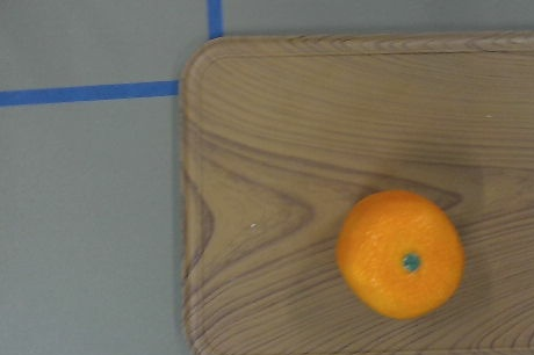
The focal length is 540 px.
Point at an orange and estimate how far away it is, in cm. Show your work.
Location: (401, 250)
Opposite edges: (349, 287), (450, 220)
Span in the image = √((450 − 349)² + (287 − 220)²) = 121 px
Real span ≈ 6.9 cm
Distance from the camera = focal length × real span / span in the image = 540 × 6.9 / 121 = 30.8 cm
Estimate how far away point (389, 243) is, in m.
0.302
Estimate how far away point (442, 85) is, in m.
0.353
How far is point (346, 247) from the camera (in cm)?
31.5
